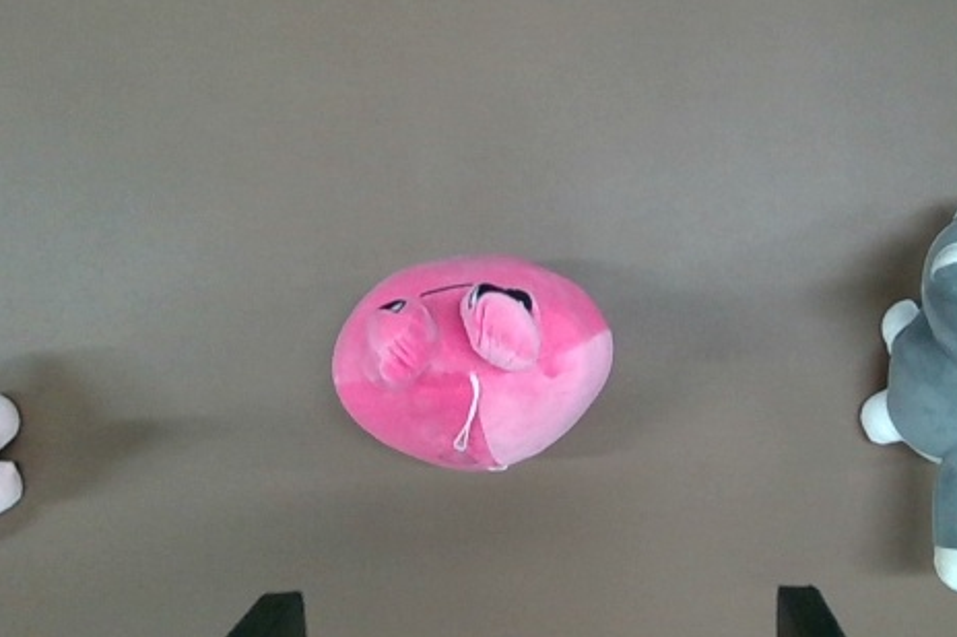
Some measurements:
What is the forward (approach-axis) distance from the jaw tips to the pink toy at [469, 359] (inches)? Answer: 12.0 inches
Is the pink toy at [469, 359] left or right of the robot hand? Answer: left
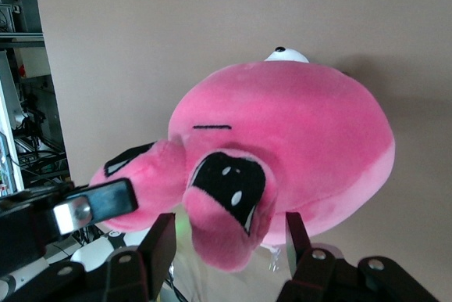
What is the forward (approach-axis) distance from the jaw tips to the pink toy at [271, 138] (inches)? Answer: 1.2 inches
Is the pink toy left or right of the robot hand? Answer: right
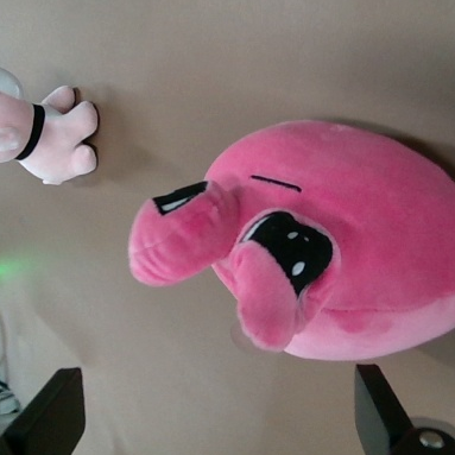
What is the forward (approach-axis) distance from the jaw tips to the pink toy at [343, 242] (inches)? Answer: 2.1 inches
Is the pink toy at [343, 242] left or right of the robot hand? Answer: right
